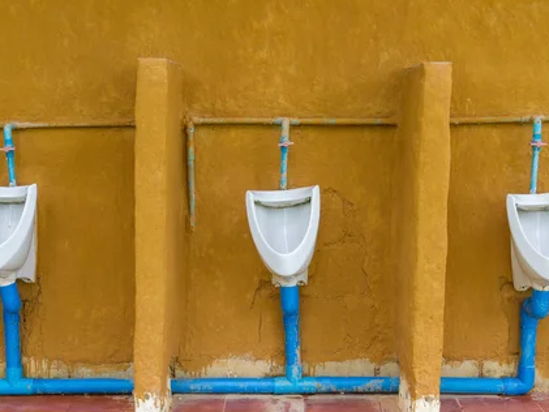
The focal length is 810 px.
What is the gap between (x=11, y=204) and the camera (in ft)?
11.6

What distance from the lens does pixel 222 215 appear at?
143 inches

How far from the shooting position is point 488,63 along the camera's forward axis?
3554 mm

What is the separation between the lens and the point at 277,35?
11.7ft

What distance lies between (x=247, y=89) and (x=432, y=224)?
1.02 metres

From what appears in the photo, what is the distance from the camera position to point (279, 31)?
3552 millimetres

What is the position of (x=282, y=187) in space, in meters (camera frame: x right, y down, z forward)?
(0.03, -0.08, 3.55)

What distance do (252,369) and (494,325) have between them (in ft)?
3.68

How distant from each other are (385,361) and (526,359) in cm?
62

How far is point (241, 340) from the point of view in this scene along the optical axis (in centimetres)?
372

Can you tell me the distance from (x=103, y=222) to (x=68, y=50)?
2.55 feet

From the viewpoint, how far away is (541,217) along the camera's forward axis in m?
3.46

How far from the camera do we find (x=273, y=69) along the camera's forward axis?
3.58m

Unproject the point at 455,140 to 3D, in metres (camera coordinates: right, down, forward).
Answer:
(0.80, -0.29, 3.58)

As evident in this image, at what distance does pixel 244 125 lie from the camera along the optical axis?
3.60m

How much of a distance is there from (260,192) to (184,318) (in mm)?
715

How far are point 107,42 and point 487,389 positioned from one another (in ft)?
7.51

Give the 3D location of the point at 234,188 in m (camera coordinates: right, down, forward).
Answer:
(-0.18, -0.08, 3.63)
